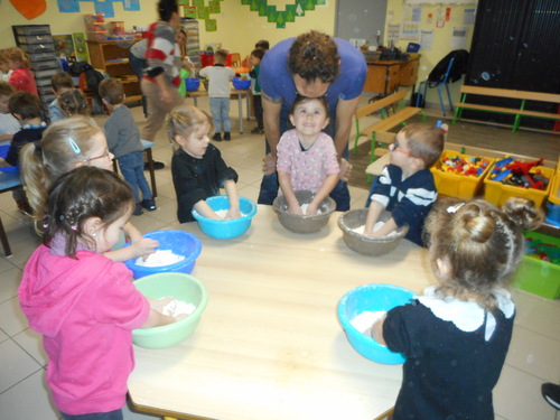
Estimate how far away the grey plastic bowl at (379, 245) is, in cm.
144.7
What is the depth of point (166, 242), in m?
1.499
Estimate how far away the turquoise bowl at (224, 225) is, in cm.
156.8
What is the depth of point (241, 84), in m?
5.621
